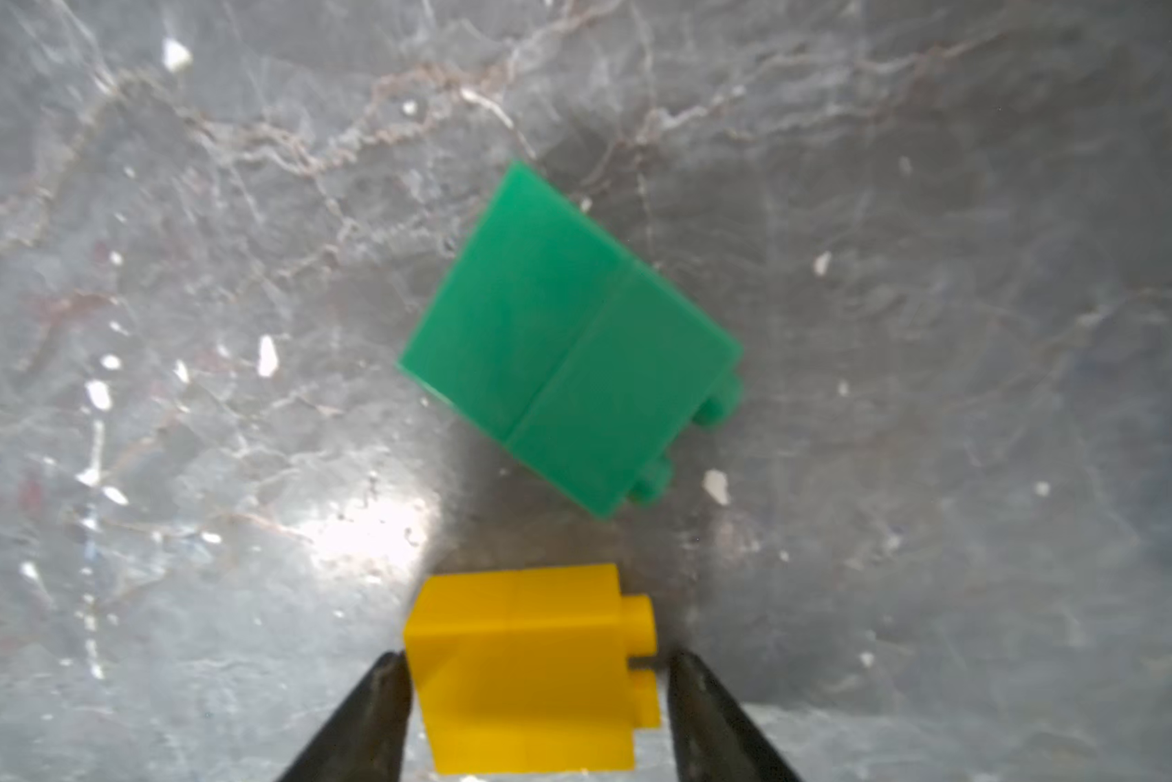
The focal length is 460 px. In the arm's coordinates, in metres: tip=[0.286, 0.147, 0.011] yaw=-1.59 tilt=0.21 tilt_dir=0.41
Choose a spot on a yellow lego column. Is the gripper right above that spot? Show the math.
Yellow lego column: at (524, 642)
Going straight down, the gripper lands at: (546, 673)
Offset right in the picture ≈ -0.003 m
Offset up in the picture ≈ 0.016 m
Picture right, in the arm's axes = (cos(yaw), sin(yaw)) = (cos(-1.59), sin(-1.59)) = (-0.019, -1.000)
Picture up, in the arm's axes = (-sin(yaw), cos(yaw)) = (1.000, -0.019)
Move = offset right · picture right + offset up · picture up = -0.003 · (-0.019, -1.000) + 0.016 · (1.000, -0.019) = (0.016, 0.003) m
New position = tip + move = (0.286, 0.147) + (0.016, 0.003) = (0.302, 0.150) m
Distance to move = √(0.016² + 0.003²) = 0.016 m
Lined up (within 0.02 m)? 0.016 < 0.02, so yes
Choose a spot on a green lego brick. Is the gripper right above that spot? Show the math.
Green lego brick: at (561, 344)
Going straight down, the gripper lands at: (546, 673)
Offset right in the picture ≈ 0.003 m
Offset up in the picture ≈ 0.065 m
Picture right, in the arm's axes = (cos(yaw), sin(yaw)) = (cos(-1.59), sin(-1.59)) = (-0.019, -1.000)
Picture up, in the arm's axes = (-sin(yaw), cos(yaw)) = (1.000, -0.019)
Move = offset right · picture right + offset up · picture up = 0.003 · (-0.019, -1.000) + 0.065 · (1.000, -0.019) = (0.065, -0.004) m
New position = tip + move = (0.286, 0.147) + (0.065, -0.004) = (0.351, 0.143) m
Distance to move = √(0.065² + (-0.004)²) = 0.065 m
Lined up (within 0.02 m)? 0.065 ≥ 0.02, so no
